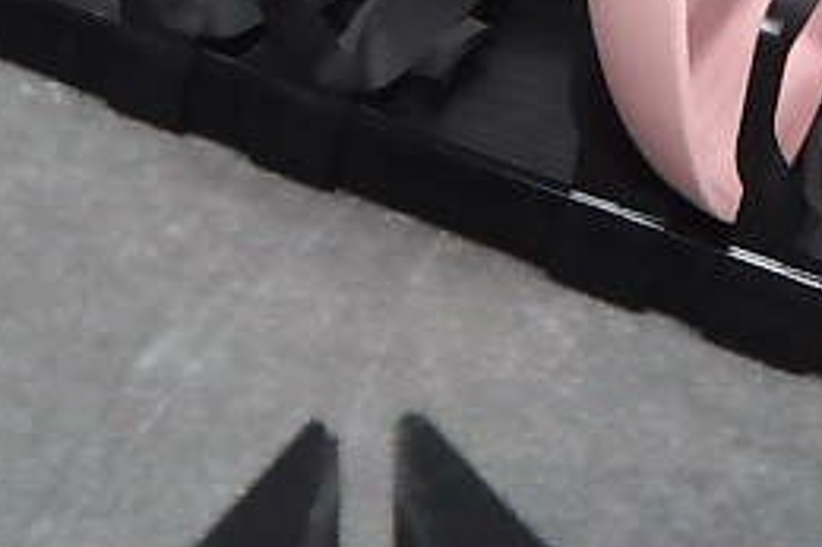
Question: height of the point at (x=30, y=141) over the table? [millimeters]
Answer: Its height is 0 mm.

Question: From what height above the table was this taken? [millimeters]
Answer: It's 210 mm up.

